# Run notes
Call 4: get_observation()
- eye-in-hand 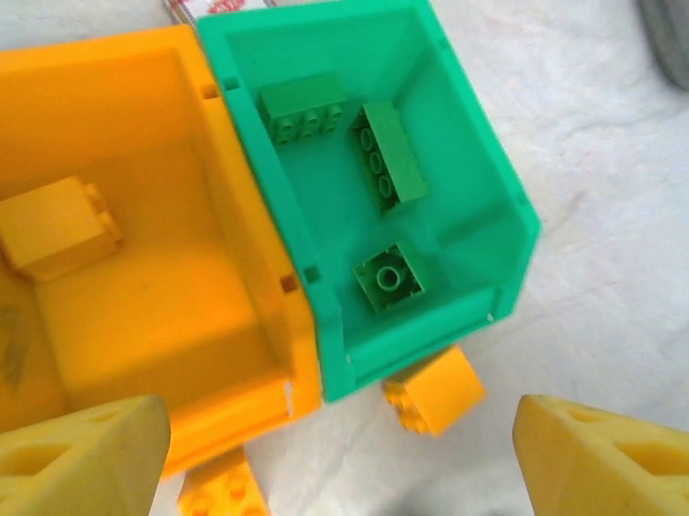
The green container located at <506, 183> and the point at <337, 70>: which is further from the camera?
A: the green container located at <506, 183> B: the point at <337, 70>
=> B
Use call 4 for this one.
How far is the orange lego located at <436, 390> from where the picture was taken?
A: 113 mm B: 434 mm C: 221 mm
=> C
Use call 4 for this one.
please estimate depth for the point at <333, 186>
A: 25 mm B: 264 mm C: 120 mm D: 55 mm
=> B
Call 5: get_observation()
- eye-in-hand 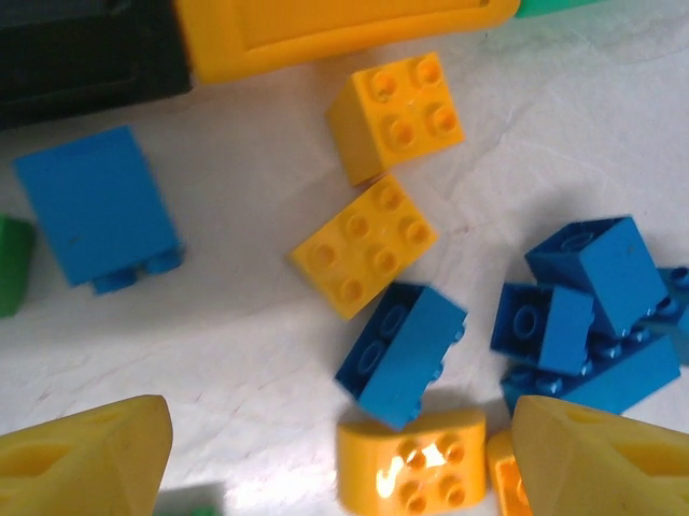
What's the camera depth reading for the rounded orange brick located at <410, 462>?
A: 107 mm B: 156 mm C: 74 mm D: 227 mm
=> B
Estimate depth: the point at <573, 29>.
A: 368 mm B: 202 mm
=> B
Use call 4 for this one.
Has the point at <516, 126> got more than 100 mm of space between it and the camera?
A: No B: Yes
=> B
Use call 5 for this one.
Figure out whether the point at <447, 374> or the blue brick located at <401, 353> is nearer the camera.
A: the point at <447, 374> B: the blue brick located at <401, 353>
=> B
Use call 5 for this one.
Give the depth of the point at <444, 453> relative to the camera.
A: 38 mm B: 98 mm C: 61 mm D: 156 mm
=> D
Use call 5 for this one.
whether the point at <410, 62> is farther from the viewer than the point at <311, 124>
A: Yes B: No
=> B
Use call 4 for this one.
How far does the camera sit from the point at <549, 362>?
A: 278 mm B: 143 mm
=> A
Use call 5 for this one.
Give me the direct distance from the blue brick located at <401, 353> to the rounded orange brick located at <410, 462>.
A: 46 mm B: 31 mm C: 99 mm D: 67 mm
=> A
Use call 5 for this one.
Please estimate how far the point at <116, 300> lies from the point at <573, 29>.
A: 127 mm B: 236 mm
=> B
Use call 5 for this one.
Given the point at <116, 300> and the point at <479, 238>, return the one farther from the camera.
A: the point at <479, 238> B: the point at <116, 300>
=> A
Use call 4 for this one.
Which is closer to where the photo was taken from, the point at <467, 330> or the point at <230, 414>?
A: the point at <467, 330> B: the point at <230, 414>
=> B
